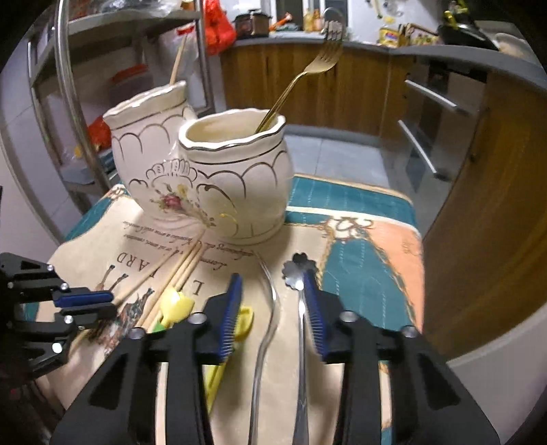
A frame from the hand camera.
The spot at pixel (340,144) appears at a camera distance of 141.9 cm.
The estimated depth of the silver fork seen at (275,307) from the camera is 14.6 cm.
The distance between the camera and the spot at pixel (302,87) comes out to 123.1 cm.
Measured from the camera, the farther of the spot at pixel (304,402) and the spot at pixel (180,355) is the spot at pixel (304,402).
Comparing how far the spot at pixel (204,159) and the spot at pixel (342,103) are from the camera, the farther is the spot at pixel (342,103).
